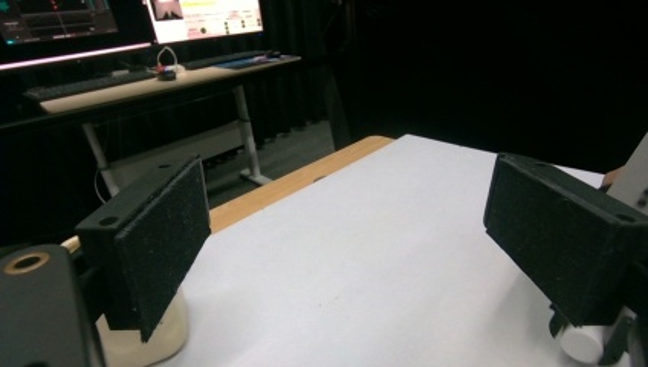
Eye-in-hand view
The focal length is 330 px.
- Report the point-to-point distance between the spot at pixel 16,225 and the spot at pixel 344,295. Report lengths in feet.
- 6.3 ft.
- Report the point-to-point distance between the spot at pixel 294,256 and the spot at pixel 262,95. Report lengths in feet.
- 7.2 ft.
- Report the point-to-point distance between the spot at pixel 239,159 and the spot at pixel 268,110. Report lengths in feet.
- 1.5 ft.
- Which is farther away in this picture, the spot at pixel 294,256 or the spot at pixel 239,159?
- The spot at pixel 239,159.
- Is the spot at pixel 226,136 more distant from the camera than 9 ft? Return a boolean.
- False
